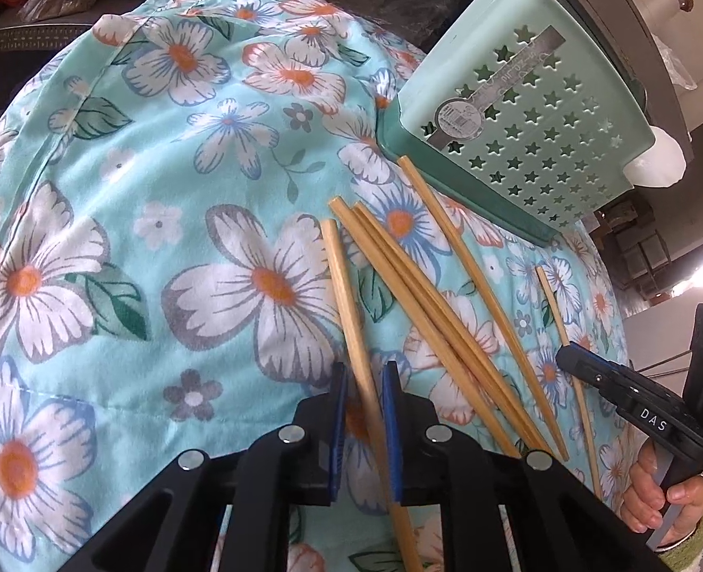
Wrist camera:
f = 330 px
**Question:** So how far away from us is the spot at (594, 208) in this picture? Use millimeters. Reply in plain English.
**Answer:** I'd say 205 mm.

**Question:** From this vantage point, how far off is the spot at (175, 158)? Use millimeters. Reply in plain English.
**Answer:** Its depth is about 106 mm.

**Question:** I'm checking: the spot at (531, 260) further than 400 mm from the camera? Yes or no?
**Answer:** No.

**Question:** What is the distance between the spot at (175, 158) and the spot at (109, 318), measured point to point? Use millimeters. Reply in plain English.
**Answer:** They're about 64 mm apart.

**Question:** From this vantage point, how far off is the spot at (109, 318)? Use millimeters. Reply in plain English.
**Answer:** 83 mm or so.

